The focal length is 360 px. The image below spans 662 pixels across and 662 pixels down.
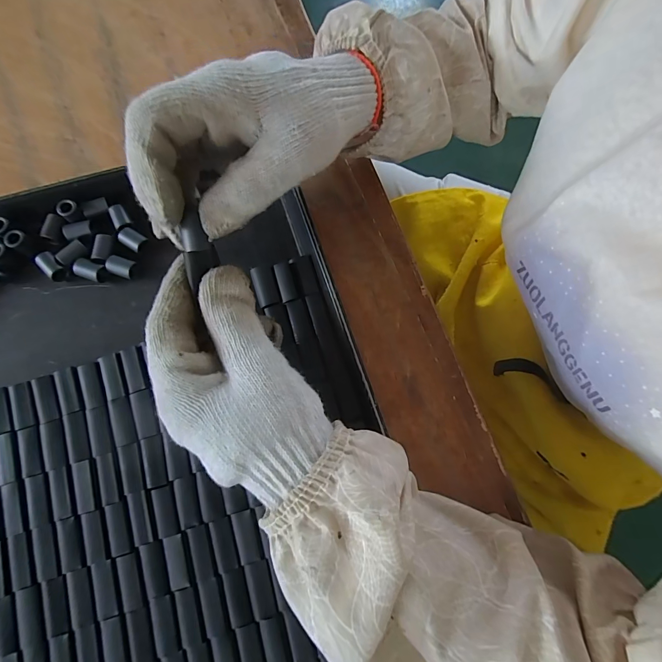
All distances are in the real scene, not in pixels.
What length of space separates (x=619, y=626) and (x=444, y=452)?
0.391 ft

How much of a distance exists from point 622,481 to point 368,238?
347mm

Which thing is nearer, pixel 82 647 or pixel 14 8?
pixel 82 647

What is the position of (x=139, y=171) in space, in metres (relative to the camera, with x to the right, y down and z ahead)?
(-0.087, -0.072, 0.163)

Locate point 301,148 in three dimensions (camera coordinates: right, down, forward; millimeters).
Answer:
(-15, -92, 181)

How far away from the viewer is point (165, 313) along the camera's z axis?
0.591ft

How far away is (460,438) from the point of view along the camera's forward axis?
26.8cm

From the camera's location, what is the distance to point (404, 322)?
285 mm

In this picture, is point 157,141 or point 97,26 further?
point 97,26

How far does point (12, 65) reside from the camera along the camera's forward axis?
32.8 cm

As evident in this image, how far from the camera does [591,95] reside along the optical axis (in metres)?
0.21

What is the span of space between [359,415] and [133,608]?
182mm

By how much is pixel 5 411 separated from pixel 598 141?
413 mm

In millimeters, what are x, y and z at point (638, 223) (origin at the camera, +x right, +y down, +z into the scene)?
(162, -57, 190)

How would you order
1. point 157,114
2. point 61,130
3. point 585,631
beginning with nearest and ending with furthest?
point 157,114 → point 585,631 → point 61,130

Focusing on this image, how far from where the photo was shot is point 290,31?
354 millimetres

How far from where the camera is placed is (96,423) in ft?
0.80

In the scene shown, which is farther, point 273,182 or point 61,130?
point 61,130

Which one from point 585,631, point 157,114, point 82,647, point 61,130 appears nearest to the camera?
point 157,114

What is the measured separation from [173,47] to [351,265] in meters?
0.27

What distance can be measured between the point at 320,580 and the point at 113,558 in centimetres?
15.7

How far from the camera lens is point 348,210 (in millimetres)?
302

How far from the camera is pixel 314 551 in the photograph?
0.502 feet
